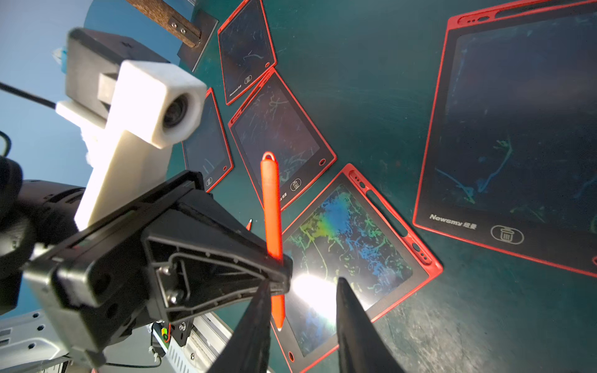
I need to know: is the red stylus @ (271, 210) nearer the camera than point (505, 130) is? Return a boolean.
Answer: True
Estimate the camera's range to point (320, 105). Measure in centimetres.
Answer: 31.9 centimeters.
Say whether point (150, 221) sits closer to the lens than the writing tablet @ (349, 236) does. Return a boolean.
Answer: True
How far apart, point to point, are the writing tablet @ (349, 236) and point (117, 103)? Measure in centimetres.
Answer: 24.2 centimeters.
